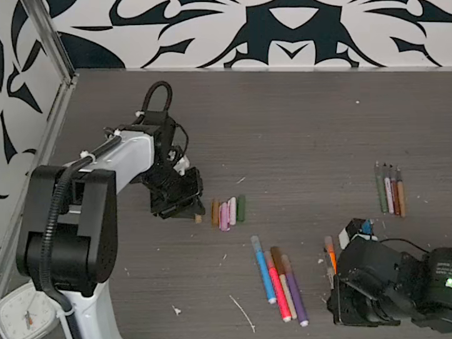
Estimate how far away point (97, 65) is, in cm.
125.5
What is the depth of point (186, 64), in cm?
125.5
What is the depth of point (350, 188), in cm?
101.6
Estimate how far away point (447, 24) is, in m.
1.17
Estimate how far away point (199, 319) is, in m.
0.85
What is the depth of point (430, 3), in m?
1.13
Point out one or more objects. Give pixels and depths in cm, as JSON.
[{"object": "brown pen with pink cap", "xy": [395, 181], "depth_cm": 101.5}, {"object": "pink fountain pen", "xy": [387, 182], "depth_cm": 101.0}, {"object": "brown capped cream pen", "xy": [276, 254], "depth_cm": 90.8}, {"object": "green fountain pen", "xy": [379, 180], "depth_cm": 101.8}, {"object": "pink red highlighter pen", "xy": [283, 304], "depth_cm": 84.7}, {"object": "purple highlighter pen", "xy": [301, 312], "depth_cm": 84.2}]
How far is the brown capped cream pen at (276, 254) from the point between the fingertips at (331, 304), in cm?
19.0
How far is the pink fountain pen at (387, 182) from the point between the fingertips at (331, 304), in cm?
34.6
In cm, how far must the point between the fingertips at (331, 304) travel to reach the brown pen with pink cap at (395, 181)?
36.0
